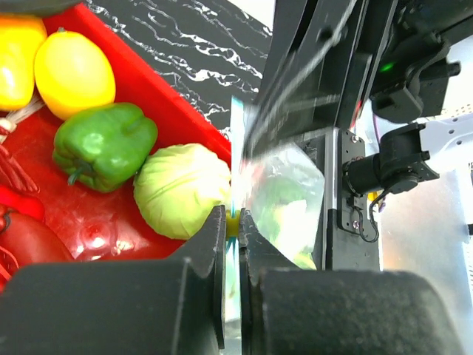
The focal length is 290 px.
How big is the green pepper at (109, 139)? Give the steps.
True span ≈ 9.2 cm
Opposite edges: (67, 174), (143, 113)
Apparent span = √((143 − 67)² + (174 − 113)²) = 97 px
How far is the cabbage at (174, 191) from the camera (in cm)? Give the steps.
True span ≈ 9.3 cm
Opposite edges: (145, 220), (214, 154)
Apparent span = √((214 − 145)² + (220 − 154)²) = 95 px
Distance from the camera = focal length × true span / apparent span = 290 × 9.3 / 95 = 28.4 cm
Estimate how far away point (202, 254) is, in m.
0.086
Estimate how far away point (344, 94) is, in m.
0.196
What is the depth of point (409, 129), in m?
0.418
